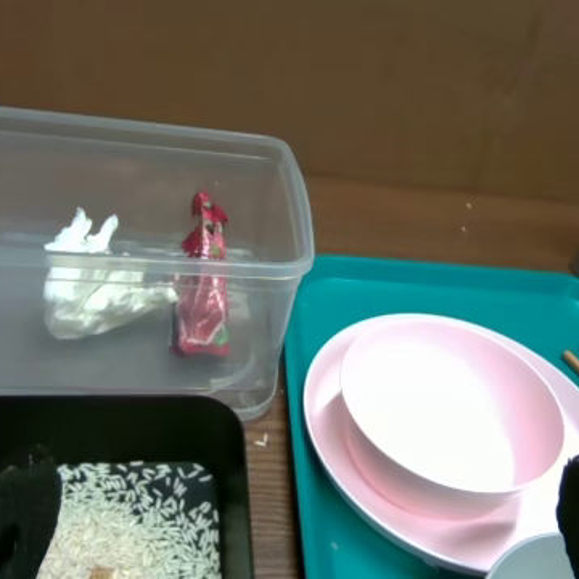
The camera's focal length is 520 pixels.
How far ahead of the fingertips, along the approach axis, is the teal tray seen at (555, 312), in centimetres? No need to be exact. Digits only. 32
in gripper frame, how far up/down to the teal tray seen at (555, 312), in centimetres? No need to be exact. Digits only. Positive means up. -14
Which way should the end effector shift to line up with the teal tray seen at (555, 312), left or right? right
